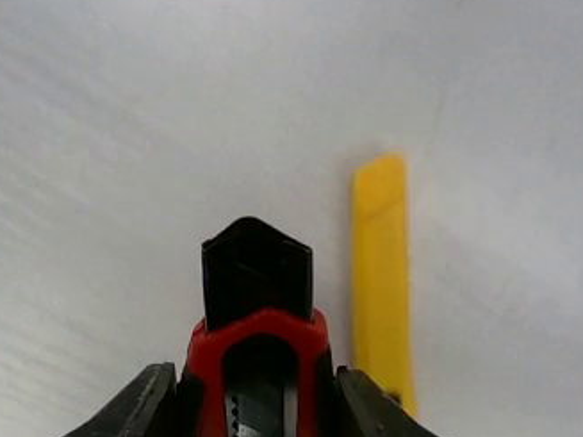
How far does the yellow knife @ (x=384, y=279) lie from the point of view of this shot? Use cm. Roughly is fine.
around 18 cm
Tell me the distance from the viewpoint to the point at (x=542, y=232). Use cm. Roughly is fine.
around 19 cm
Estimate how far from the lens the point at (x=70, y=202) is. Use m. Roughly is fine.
around 0.17 m
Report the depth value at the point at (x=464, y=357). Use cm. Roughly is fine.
around 19 cm
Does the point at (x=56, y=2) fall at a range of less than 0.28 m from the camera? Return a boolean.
true
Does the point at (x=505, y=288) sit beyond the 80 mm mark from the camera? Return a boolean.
true
